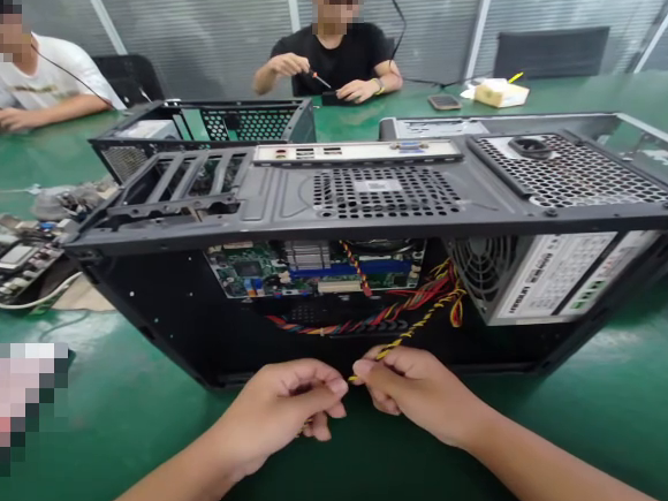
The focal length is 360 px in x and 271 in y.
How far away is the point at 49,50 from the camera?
4.332 feet

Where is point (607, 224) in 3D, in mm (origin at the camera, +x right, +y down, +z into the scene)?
(144, -18, 196)

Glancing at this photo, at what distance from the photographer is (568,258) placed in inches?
8.88

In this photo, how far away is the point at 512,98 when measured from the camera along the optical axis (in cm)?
113.8

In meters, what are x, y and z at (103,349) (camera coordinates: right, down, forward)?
(-0.280, 0.159, 0.427)

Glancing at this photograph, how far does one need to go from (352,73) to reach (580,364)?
5.040 ft

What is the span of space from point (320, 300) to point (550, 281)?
0.943 feet

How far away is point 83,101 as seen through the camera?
1370 mm

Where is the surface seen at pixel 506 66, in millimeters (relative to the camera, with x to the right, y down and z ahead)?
(750, -1063, 1637)

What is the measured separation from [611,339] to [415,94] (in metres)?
1.300

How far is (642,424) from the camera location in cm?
33.0

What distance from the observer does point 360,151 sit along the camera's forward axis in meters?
0.291

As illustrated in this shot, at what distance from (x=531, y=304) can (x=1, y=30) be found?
192.4cm

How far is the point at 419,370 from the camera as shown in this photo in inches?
11.90

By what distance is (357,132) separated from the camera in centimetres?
127.4

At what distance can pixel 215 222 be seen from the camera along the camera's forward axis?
198mm

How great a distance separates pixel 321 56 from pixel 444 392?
1.592m

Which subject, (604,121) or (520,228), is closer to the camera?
(520,228)

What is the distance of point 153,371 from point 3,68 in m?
1.775
